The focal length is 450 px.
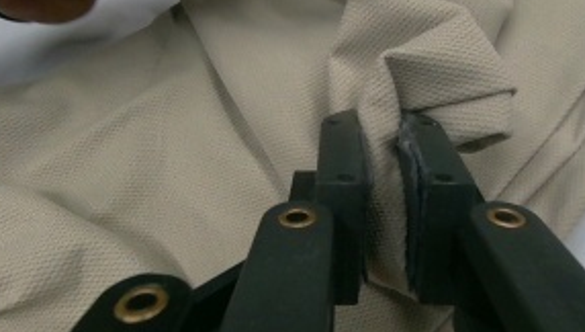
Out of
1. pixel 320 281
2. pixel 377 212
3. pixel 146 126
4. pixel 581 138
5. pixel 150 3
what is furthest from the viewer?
pixel 150 3

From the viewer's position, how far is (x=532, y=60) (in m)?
0.13

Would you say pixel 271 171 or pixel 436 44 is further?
pixel 271 171

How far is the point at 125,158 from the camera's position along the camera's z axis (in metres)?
0.15

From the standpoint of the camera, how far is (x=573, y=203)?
110 millimetres

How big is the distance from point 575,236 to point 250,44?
0.372 feet

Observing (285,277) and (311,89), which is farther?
(311,89)

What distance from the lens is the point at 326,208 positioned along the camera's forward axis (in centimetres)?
7.2

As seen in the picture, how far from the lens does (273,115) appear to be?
4.81 inches

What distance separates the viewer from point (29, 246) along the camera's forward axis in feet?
0.44

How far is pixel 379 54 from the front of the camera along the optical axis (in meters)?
0.11

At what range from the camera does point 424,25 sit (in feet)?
0.34

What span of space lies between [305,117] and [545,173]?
60 mm

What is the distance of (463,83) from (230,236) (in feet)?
0.22

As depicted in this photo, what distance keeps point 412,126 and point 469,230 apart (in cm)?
3.1

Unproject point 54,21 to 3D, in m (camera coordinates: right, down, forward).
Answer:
(-0.088, -0.054, 0.172)

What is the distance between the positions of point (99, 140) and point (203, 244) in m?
0.07

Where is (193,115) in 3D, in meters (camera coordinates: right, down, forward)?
(-0.033, -0.017, 0.153)

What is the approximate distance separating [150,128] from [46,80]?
2.16 inches

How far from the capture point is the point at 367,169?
8.3cm

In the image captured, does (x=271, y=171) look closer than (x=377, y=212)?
No

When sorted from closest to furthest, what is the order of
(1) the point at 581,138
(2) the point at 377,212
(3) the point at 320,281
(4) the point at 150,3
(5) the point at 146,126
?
(3) the point at 320,281 < (2) the point at 377,212 < (1) the point at 581,138 < (5) the point at 146,126 < (4) the point at 150,3

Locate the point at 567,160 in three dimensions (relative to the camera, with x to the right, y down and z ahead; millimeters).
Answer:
(72, -1, 110)
